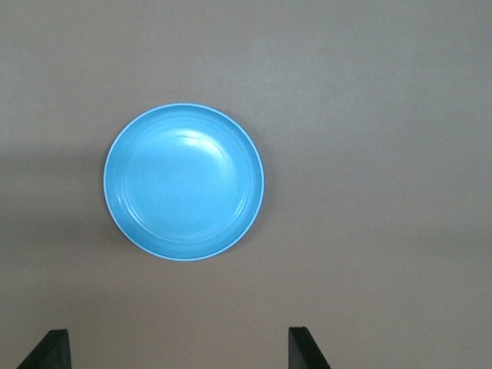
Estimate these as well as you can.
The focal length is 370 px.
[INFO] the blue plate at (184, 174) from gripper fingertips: 13 inches
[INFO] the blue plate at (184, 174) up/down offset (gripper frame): up: 2 inches
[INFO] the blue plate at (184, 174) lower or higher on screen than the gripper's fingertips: higher
